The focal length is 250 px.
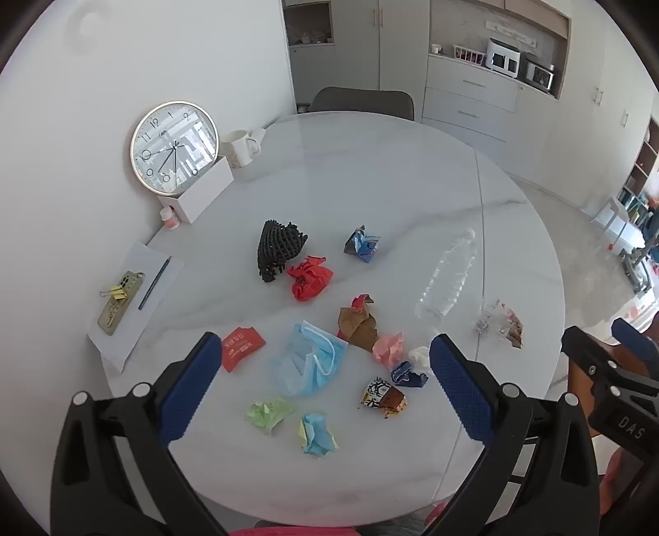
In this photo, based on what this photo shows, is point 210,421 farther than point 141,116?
No

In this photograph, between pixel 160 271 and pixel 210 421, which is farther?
pixel 160 271

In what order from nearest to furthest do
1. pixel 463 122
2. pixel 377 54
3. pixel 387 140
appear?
pixel 387 140, pixel 377 54, pixel 463 122

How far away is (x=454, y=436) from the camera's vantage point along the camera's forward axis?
284 millimetres

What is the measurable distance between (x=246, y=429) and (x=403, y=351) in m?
0.27

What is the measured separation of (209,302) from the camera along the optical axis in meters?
0.45

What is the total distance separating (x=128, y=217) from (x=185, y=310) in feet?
1.03

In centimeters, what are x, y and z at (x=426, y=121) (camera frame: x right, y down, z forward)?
(89.3, -130.8, 183.4)

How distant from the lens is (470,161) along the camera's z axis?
67.7 centimetres

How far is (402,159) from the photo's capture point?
67.8 centimetres

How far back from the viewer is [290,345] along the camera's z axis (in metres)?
0.39

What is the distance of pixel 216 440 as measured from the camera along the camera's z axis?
0.30m

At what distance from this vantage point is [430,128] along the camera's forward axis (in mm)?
822

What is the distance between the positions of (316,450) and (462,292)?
36.3 centimetres

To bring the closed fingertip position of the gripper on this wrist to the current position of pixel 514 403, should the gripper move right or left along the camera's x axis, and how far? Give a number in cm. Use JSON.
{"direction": "right", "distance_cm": 6.1}

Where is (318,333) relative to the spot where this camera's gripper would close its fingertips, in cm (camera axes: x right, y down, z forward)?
(-1.0, 5.4, 21.6)

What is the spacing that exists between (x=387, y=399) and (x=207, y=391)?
11.05 inches

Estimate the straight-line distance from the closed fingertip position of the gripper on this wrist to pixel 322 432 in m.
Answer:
0.25

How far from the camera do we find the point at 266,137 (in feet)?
2.70

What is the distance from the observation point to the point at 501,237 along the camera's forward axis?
1.610ft

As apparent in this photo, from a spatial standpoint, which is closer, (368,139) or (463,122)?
(368,139)

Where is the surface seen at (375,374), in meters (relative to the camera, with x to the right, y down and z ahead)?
(0.075, 0.159, 0.355)

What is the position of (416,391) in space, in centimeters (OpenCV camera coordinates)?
(13.7, 18.3, 33.4)

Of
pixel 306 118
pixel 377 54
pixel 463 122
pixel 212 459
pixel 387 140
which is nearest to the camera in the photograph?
pixel 212 459

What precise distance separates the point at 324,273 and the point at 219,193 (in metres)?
0.41

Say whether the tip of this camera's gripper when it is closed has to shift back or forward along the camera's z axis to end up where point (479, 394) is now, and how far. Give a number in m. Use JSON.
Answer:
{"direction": "back", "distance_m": 0.064}

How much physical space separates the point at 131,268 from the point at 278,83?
909 millimetres
